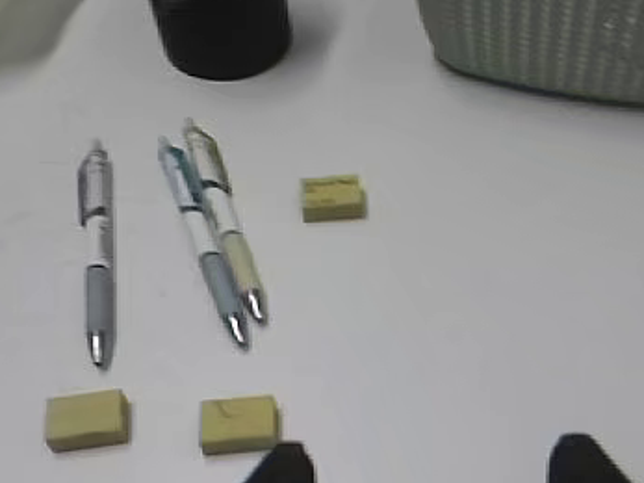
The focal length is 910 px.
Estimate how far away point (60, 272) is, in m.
0.436
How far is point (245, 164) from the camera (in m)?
0.480
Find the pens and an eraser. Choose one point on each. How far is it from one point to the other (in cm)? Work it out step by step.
Pens: pixel (206, 240), depth ≈ 44.0 cm
Eraser: pixel (238, 426), depth ≈ 37.6 cm
Offset in the image plane ≈ 8.7 cm
Depth offset = 44.0 - 37.6 = 6.4 cm
Distance = √(offset in the image plane² + depth offset²) = √(8.7² + 6.4²) = 10.8 cm
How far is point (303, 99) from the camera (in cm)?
51.0
